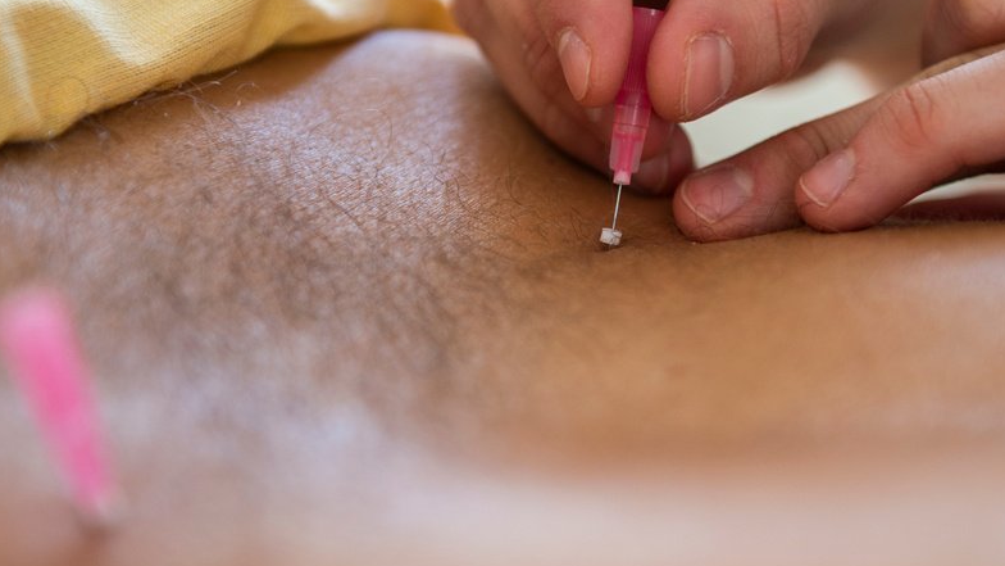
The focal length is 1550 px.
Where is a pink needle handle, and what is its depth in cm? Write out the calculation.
Position in the image: (57, 392)
Edges: (19, 288), (105, 523)
Span in the image = √((105 − 19)² + (523 − 288)²) = 250 px
Physical span ≈ 2.7 cm
Depth = focal length × physical span / span in the image = 1550 × 2.7 / 250 = 16.7 cm
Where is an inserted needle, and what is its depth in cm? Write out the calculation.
Position in the image: (631, 116)
Edges: (612, 247), (647, 7)
Span in the image = √((647 − 612)² + (247 − 7)²) = 243 px
Physical span ≈ 4.0 cm
Depth = focal length × physical span / span in the image = 1550 × 4.0 / 243 = 25.5 cm
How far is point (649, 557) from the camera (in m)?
0.180
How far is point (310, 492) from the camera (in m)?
0.188
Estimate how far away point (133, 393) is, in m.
0.198
